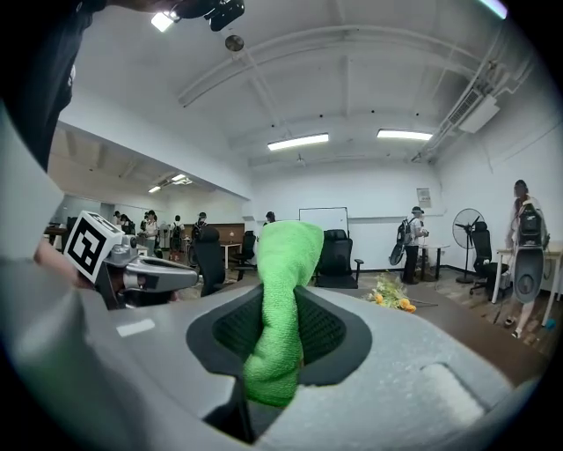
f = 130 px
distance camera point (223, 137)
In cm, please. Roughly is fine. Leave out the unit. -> 283
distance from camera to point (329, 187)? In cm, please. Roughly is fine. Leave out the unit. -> 341
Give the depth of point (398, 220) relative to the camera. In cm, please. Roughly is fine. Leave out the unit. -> 274
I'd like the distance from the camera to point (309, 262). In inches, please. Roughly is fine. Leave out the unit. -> 5
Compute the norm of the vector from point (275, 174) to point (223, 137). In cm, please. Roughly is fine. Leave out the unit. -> 179
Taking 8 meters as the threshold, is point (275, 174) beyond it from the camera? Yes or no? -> no
